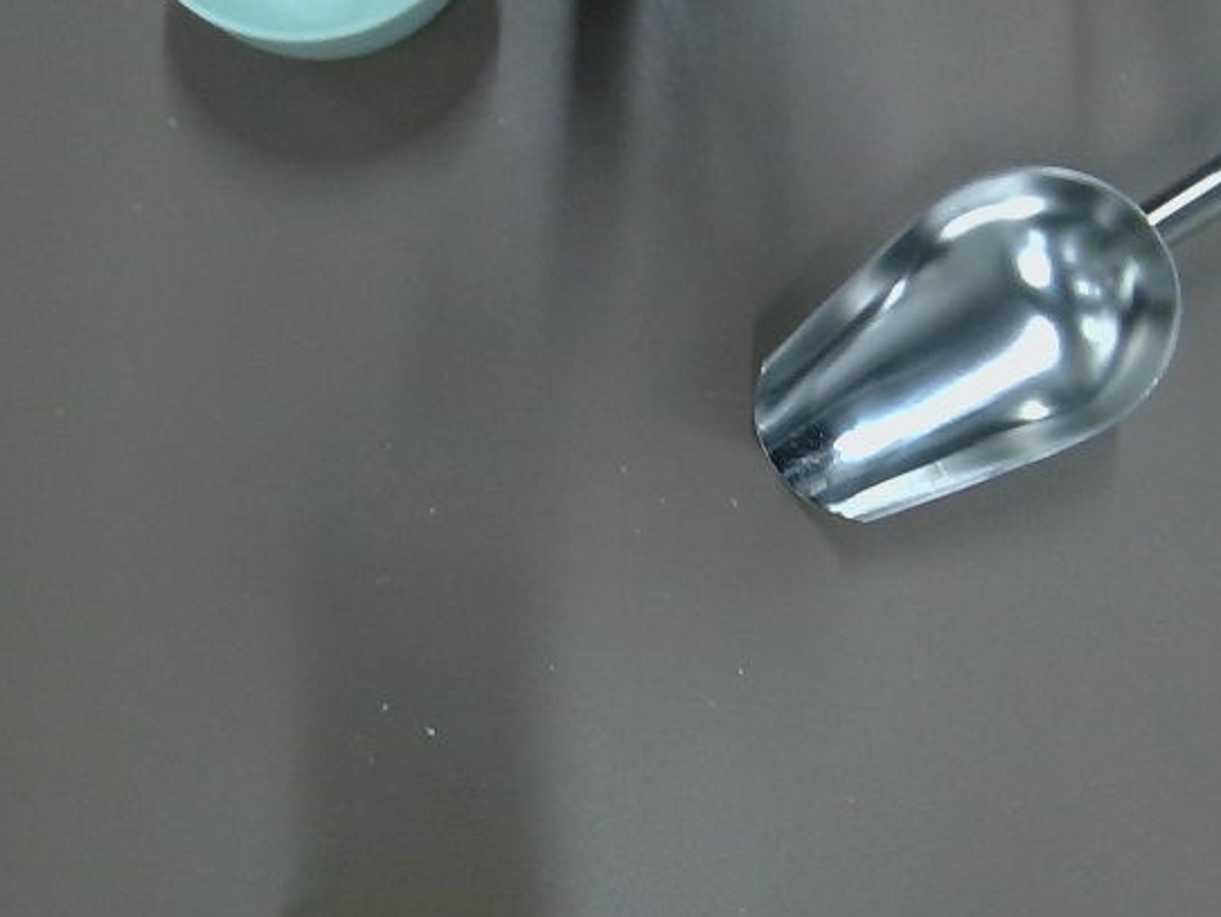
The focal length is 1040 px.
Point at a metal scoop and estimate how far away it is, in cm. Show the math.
Position in the image: (1008, 327)
Edges: (987, 179), (1090, 436)
Apparent size = sqrt((1090 - 987)**2 + (436 - 179)**2) = 277 px
Physical size ~ 9.7 cm
Distance from the camera = focal length * physical size / apparent size = 1040 * 9.7 / 277 = 36.4 cm
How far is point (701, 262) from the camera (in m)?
0.404
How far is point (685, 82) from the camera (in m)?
0.411
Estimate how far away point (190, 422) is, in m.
0.407
